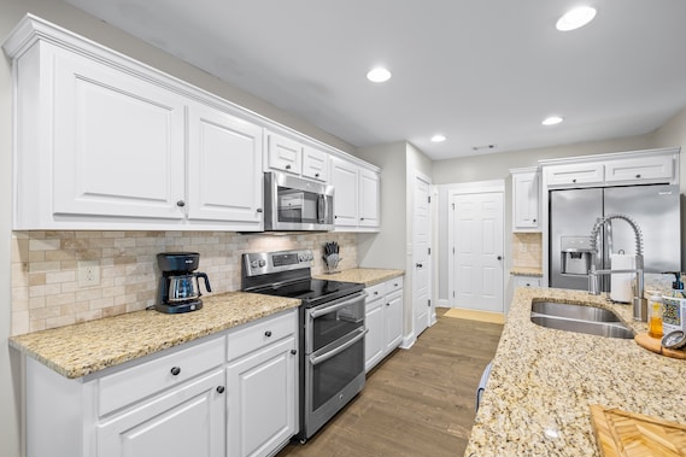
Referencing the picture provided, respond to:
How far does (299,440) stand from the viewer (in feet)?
6.81

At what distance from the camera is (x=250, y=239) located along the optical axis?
2536 millimetres

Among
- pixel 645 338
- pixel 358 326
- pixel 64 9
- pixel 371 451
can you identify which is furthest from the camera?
pixel 358 326

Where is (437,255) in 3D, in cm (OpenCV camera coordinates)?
(163, 46, 534)

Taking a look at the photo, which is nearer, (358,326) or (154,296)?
(154,296)

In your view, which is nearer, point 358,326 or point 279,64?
point 279,64

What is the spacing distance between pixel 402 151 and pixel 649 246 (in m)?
2.67

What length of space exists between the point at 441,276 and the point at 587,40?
163 inches

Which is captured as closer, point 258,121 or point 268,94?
point 258,121

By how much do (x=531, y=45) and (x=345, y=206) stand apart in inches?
77.3

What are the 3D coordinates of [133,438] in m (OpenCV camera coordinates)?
(-0.81, 0.82, 1.25)

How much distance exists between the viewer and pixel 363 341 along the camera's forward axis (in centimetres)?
267

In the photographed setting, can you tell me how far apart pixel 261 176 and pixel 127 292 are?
1.06 metres

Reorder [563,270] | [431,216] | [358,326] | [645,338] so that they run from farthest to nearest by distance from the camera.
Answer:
[431,216], [563,270], [358,326], [645,338]

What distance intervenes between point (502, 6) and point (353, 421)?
274cm

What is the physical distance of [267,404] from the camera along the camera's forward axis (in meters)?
1.82

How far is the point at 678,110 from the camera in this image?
2807 mm

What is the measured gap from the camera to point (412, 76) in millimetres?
2267

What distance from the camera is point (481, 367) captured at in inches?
125

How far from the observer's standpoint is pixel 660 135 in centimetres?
333

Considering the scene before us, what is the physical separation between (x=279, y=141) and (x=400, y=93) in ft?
3.50

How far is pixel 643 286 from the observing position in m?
1.42

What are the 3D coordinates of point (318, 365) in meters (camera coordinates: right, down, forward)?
(-0.16, 0.93, 2.13)
